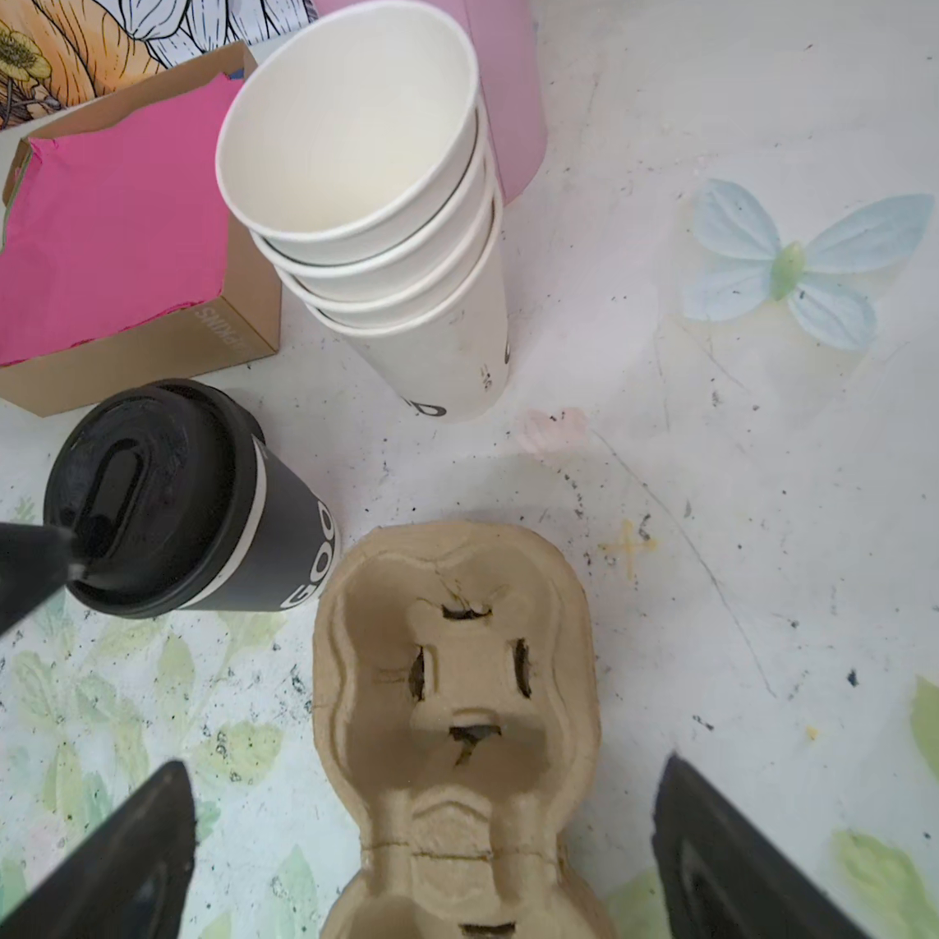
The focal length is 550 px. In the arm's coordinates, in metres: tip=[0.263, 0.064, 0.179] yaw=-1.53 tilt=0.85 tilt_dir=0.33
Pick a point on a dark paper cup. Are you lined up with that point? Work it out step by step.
Dark paper cup: at (281, 550)
Going straight down, the gripper lands at: (535, 725)
Gap right in the picture ≈ -0.099 m
Gap up in the picture ≈ 0.064 m
Picture right, in the arm's axes = (cos(yaw), sin(yaw)) = (cos(-1.53), sin(-1.53)) = (0.041, -0.999)
Picture up, in the arm's axes = (-sin(yaw), cos(yaw)) = (0.999, 0.041)
Move = gap right · picture right + gap up · picture up = -0.099 · (0.041, -0.999) + 0.064 · (0.999, 0.041) = (0.060, 0.102) m
Goal = tip + move = (0.263, 0.064) + (0.060, 0.102) = (0.323, 0.166) m
Length of the move = √(0.060² + 0.102²) = 0.118 m
Lined up (within 0.02 m)? 0.118 ≥ 0.02, so no
